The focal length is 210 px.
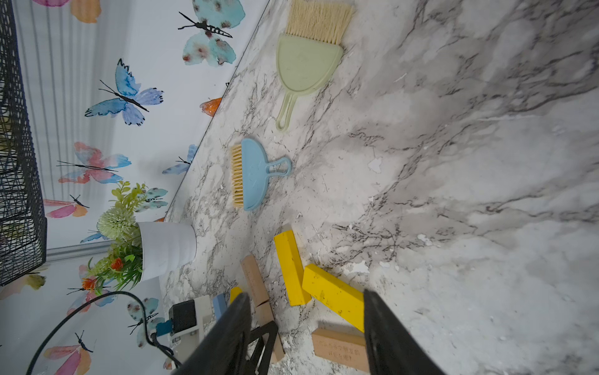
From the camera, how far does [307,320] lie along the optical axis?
0.956 feet

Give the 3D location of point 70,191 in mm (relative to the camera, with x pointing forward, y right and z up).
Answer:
(532, -586, -12)

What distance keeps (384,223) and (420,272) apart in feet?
0.169

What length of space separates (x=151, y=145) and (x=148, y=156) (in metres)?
0.039

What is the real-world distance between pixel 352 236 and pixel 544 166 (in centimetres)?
16.0

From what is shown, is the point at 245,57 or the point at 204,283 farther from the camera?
the point at 204,283

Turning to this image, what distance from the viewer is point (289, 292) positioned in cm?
29.4

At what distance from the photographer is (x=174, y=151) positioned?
561 mm

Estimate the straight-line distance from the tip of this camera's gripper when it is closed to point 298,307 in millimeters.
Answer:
234

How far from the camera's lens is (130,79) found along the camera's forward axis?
388 mm

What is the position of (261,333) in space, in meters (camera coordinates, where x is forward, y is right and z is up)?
(0.281, -0.053, -0.184)

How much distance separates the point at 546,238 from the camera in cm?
14.3

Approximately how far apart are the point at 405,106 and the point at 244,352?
218 mm

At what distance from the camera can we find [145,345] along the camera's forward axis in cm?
71.4

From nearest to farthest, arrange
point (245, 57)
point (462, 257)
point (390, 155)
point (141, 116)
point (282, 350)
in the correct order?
point (462, 257) → point (390, 155) → point (282, 350) → point (245, 57) → point (141, 116)

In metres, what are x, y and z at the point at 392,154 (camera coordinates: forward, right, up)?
(0.211, 0.092, 0.029)

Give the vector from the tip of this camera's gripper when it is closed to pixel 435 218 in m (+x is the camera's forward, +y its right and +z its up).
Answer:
(0.091, 0.119, 0.024)

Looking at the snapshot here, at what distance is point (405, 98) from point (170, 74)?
0.427m

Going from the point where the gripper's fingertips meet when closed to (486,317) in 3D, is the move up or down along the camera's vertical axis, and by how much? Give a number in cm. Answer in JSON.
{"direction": "down", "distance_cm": 4.5}

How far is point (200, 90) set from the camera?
0.452 m

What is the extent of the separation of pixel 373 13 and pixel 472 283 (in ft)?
0.850

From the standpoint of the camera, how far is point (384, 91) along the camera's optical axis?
216 millimetres

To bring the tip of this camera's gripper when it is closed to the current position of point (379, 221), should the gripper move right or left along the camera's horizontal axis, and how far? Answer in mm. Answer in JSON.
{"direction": "right", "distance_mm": 82}

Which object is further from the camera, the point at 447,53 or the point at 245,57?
the point at 245,57

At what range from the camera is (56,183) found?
19.59 inches

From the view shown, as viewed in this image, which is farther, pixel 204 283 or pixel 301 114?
pixel 204 283

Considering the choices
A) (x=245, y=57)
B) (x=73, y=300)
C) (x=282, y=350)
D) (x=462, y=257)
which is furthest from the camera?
(x=73, y=300)
